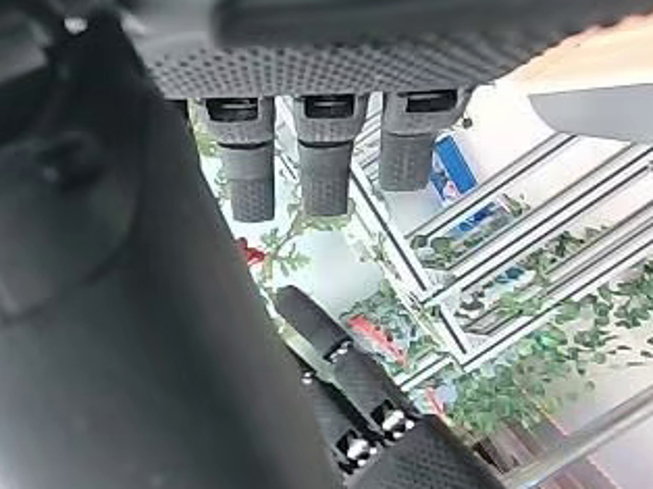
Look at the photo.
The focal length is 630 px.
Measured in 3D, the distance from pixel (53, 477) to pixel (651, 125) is 77 centimetres.
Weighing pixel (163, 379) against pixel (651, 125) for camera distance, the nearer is pixel (163, 379).
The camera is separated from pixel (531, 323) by 122 centimetres.
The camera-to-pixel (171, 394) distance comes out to 6 centimetres.
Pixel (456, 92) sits 12 centimetres from the camera.
